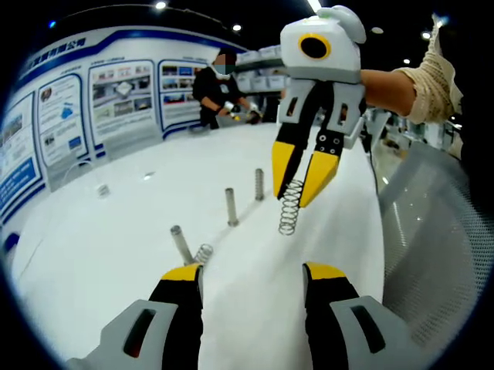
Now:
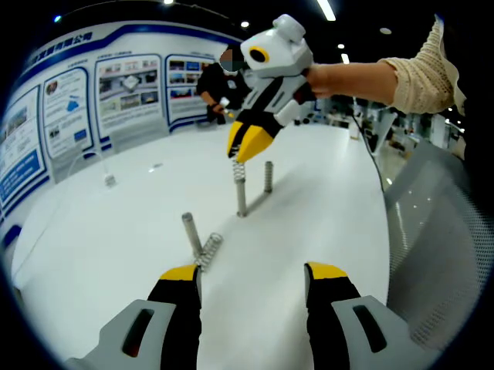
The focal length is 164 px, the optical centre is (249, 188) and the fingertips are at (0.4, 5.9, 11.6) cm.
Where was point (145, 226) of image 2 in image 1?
[137, 236]
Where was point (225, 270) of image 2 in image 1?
[215, 280]
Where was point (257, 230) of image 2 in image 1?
[248, 238]
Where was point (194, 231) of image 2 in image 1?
[184, 243]
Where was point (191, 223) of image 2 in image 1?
[179, 235]
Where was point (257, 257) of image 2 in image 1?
[248, 266]
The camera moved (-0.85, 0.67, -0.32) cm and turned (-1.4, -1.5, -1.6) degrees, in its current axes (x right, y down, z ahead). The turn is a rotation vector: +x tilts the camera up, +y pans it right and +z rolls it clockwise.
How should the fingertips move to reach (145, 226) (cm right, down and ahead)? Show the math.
Match in image 1: (137, 236)
Lens distortion: too large to triangulate
Depth by eye: about 21.4 cm
Right of the camera: about -16.3 cm
Down from the camera: about 5.8 cm
Offset = (right, down, depth) - fingertips = (-16.3, 5.8, 21.4) - (0.4, 5.9, 11.6) = (-16.7, -0.1, 9.8) cm
If I closed now, would that point be between the fingertips? no
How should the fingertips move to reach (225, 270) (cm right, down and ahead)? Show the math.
Match in image 1: (215, 280)
Lens distortion: too large to triangulate
Depth by eye: about 15.7 cm
Right of the camera: about -2.6 cm
Down from the camera: about 8.7 cm
Offset = (right, down, depth) - fingertips = (-2.6, 8.7, 15.7) - (0.4, 5.9, 11.6) = (-3.0, 2.8, 4.1) cm
If I closed now, would that point be between the fingertips? no
